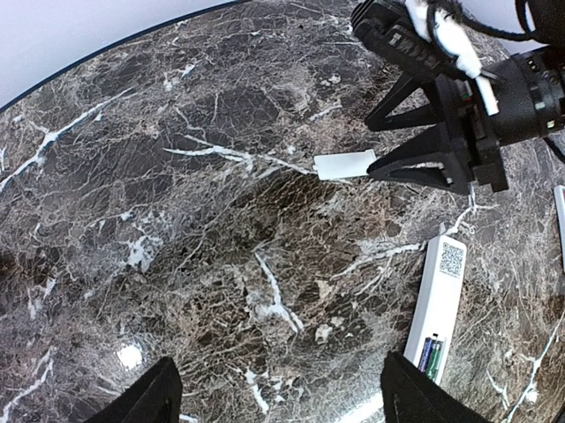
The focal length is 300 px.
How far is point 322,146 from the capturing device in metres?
0.277

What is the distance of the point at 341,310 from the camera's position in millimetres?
233

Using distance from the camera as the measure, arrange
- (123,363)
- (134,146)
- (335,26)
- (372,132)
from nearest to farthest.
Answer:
(123,363), (134,146), (372,132), (335,26)

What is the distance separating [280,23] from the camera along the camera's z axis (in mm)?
327

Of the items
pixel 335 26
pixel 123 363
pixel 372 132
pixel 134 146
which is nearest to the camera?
pixel 123 363

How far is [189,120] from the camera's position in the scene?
267 mm

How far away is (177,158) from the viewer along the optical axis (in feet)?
0.835

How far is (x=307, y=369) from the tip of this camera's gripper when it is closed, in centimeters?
14.3

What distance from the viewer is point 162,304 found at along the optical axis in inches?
8.52

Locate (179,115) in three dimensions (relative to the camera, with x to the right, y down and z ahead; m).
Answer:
(-0.090, -0.093, 0.268)

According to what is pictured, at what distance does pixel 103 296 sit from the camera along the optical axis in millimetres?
211

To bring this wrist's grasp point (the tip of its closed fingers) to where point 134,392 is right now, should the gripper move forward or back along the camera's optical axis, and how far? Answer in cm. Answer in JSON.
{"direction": "back", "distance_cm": 2.6}

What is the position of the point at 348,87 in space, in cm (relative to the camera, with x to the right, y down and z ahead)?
(8.0, -13.6, 30.6)

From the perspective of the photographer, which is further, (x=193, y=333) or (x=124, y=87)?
(x=124, y=87)

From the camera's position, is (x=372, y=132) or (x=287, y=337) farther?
(x=372, y=132)

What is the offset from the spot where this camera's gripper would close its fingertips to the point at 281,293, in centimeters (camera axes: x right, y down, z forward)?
(0.2, 1.0, 13.9)

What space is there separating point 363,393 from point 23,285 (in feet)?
1.015

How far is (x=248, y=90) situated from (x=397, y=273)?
225 mm

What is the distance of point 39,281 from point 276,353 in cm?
21.2

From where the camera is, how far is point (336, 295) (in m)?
0.237

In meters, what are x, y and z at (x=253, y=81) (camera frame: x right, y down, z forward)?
(-0.022, -0.134, 0.291)

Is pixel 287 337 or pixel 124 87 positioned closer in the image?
pixel 287 337

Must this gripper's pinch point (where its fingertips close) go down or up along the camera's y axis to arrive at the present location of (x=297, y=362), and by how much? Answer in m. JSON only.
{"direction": "down", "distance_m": 0.063}

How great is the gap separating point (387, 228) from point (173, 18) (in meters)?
0.363

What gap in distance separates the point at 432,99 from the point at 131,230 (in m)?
0.262

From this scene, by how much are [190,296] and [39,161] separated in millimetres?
204

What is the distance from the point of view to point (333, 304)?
0.768 feet
